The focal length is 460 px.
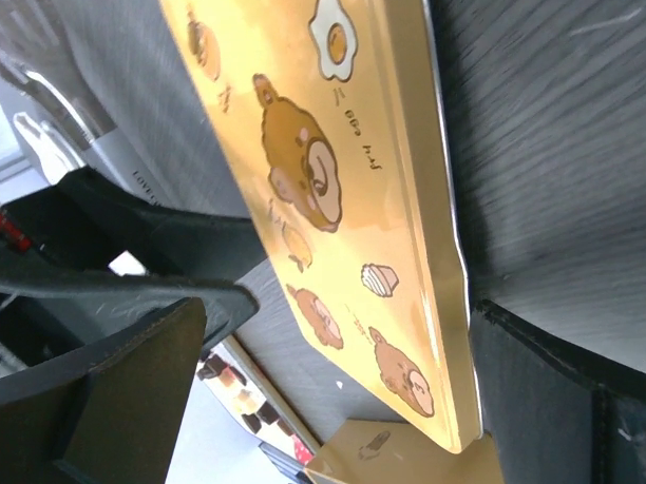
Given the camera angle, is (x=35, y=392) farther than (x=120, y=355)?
No

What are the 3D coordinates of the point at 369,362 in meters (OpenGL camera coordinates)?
(0.021, -0.052, -0.197)

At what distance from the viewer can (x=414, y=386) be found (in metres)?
0.173

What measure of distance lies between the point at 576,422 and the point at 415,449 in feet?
0.602

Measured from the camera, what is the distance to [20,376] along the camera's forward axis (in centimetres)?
8.4

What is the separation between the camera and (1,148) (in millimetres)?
842

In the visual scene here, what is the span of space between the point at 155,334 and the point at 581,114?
0.111 metres

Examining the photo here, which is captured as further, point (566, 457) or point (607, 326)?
point (607, 326)

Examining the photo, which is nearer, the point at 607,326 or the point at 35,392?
the point at 35,392

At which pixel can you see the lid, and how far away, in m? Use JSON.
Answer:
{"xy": [354, 201], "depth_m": 0.142}

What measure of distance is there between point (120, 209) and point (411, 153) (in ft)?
0.605

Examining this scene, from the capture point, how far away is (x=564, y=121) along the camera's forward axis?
0.102 metres

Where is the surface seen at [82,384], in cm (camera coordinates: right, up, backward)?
(-4.3, -2.5, -8.2)

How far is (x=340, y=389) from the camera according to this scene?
33.6cm

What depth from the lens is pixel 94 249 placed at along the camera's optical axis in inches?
9.35

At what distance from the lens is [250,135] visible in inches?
6.86

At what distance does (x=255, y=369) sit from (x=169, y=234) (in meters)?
0.272

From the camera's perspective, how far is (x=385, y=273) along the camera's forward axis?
0.148 m
